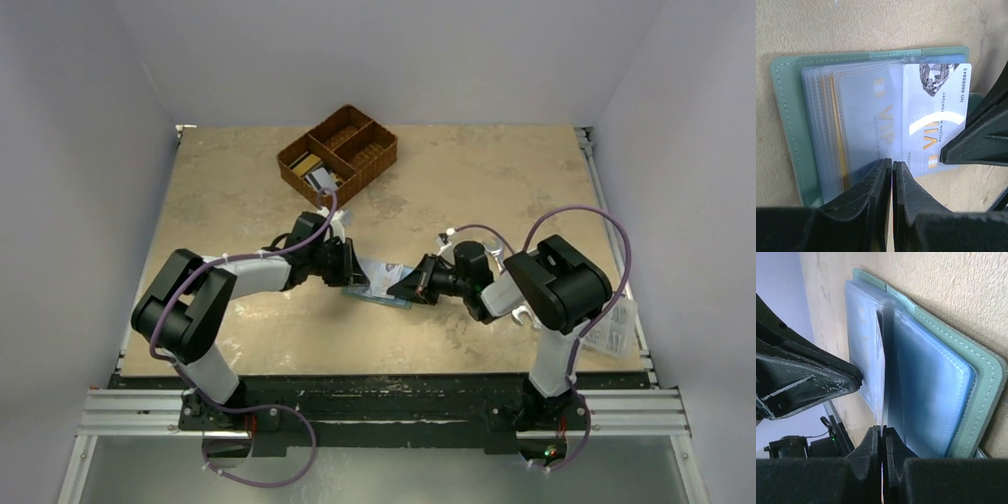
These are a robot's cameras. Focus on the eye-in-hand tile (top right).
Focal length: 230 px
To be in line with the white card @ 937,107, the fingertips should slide 3 cm to the right.
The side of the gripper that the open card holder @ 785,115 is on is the left.
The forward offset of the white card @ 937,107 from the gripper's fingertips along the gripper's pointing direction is 4 cm.
